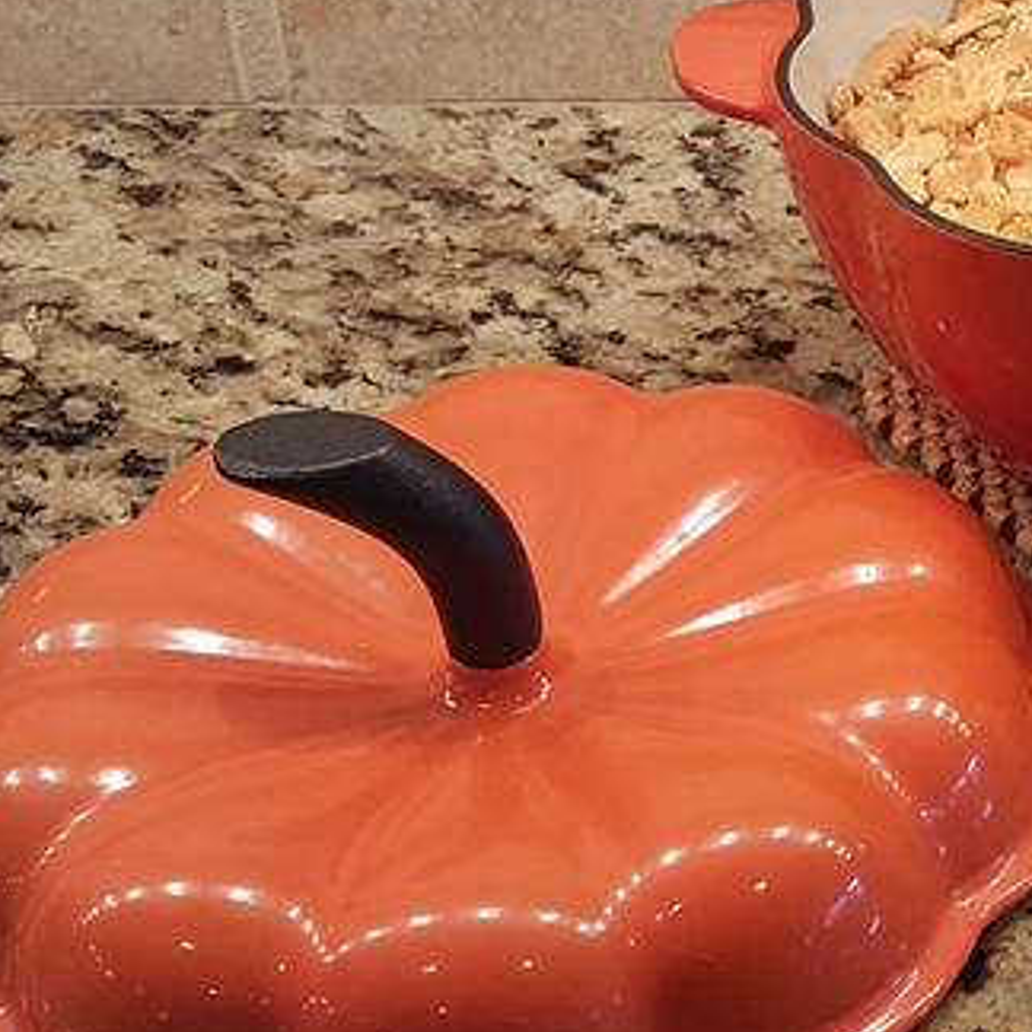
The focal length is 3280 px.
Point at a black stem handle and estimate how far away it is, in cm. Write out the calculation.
Position in the image: (402, 520)
Edges: (262, 415), (543, 625)
Apparent size = √((543 - 262)² + (625 - 415)²) = 351 px
Real size ≈ 7.5 cm
Depth = focal length × real size / apparent size = 3280 × 7.5 / 351 = 70.1 cm
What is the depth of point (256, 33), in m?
1.099
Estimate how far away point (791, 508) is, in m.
0.796
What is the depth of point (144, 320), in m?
0.984
